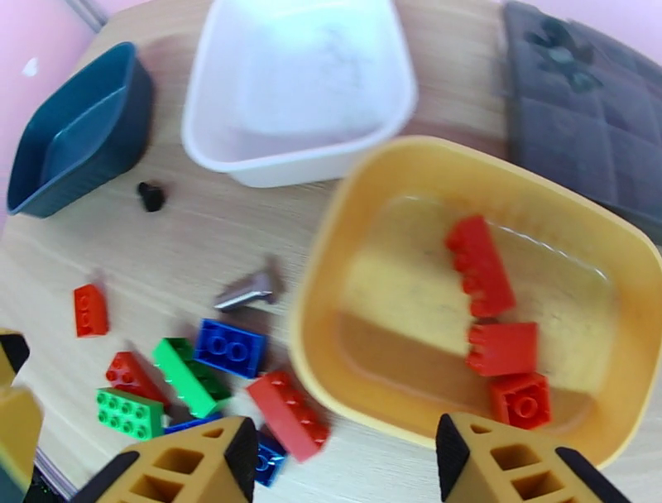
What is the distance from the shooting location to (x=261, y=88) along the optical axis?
0.290m

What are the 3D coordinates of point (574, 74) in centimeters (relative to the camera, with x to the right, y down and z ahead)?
(18.5, -14.7, 19.4)

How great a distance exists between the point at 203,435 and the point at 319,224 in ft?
0.654

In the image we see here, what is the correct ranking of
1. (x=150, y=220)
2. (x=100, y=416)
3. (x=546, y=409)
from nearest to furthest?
(x=546, y=409) → (x=100, y=416) → (x=150, y=220)

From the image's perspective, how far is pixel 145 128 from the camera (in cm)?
29.0

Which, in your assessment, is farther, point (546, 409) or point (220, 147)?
point (220, 147)

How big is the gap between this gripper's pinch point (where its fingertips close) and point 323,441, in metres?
0.136

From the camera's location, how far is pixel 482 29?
0.906ft

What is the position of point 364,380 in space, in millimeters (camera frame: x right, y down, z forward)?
(15, 81, 225)

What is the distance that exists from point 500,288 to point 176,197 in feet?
0.888

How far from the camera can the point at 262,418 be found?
0.237m

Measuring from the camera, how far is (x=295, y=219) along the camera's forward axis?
263mm

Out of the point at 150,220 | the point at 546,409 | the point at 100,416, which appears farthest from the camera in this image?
the point at 150,220

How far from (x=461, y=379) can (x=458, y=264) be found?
0.080m

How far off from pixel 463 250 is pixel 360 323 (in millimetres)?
86

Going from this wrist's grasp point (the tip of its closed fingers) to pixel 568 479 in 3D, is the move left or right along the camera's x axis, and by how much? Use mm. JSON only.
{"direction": "right", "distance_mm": 44}

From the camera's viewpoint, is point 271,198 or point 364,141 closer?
point 364,141

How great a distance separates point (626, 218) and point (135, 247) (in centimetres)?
40.7

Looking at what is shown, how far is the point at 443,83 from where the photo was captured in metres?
0.268

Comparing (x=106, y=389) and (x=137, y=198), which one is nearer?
(x=106, y=389)

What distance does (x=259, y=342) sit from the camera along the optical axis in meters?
0.228

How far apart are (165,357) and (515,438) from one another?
0.235 m

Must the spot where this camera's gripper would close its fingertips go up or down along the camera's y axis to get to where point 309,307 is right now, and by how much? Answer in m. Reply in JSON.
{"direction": "up", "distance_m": 0.023}

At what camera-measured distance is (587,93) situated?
18.9 centimetres

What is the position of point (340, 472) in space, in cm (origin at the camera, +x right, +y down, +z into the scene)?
(-0.1, 15.7, 22.2)

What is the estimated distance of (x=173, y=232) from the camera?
0.910ft

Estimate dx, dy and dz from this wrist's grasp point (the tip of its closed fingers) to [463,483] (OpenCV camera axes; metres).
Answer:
(0.027, 0.004, -0.024)
